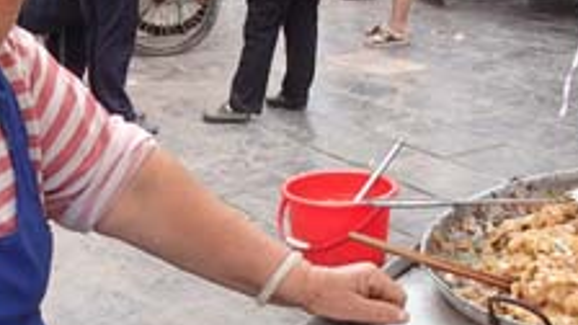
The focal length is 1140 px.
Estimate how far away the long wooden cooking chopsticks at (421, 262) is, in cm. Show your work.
Edge pixels: (348, 236), (511, 286)
Actual size: about 35.7 cm
Size in the image = sqrt((511 - 348)^2 + (286 - 236)^2) = 170 px
Distance from the camera = focal length * actual size / size in the image = 1140 * 35.7 / 170 = 239.4 cm
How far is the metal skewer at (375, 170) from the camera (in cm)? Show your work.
Edge pixels: (403, 138), (355, 202)
Actual size: about 19.0 cm
Size in the image = sqrt((403 - 355)^2 + (202 - 138)^2) = 80 px
Distance from the camera = focal length * actual size / size in the image = 1140 * 19.0 / 80 = 270.8 cm
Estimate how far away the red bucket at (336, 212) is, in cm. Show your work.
Edge pixels: (276, 217), (391, 217)
Actual size: about 28.4 cm
Size in the image = 391 - 276 = 115 px
Distance from the camera = focal length * actual size / size in the image = 1140 * 28.4 / 115 = 281.5 cm
